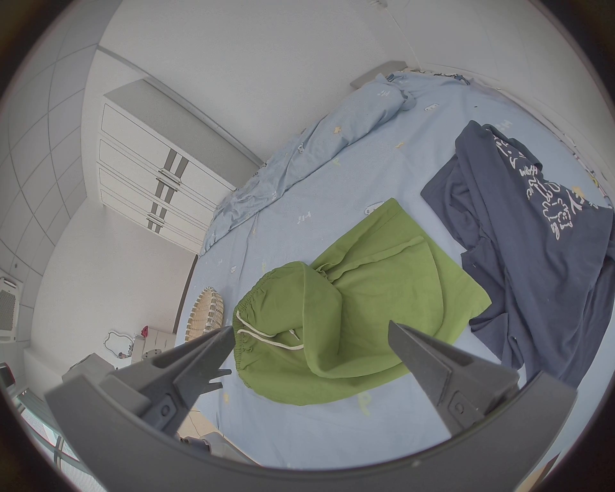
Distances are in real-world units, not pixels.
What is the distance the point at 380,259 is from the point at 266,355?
0.314 m

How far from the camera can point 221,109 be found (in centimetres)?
114.9

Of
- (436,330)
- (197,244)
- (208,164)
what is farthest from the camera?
(197,244)

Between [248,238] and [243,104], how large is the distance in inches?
52.42

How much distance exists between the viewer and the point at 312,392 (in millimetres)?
215

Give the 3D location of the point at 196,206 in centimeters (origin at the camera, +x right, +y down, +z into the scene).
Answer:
(-112.1, -40.9, 147.6)

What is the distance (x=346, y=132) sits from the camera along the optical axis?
1.654 ft

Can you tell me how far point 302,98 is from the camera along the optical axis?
1119 mm

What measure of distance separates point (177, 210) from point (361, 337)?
80.05 inches

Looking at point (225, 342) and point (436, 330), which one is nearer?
point (225, 342)

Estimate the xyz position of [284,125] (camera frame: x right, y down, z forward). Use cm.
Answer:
(-20.8, -112.3, 132.4)

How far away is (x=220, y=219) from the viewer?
0.996 m

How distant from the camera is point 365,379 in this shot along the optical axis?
0.621ft

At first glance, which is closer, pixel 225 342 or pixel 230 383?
pixel 225 342

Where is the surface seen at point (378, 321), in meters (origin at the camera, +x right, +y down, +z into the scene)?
(0.110, 0.116, 0.230)

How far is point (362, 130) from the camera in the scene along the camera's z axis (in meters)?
0.484

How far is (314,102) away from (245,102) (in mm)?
614

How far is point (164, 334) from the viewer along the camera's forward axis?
2.100 m

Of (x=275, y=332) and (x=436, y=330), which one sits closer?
(x=436, y=330)

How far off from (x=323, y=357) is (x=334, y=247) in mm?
205

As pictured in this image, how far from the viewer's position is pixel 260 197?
2.493 feet

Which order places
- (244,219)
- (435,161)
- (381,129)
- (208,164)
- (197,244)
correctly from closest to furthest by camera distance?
1. (435,161)
2. (381,129)
3. (244,219)
4. (208,164)
5. (197,244)

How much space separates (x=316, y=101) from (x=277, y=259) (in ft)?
4.715
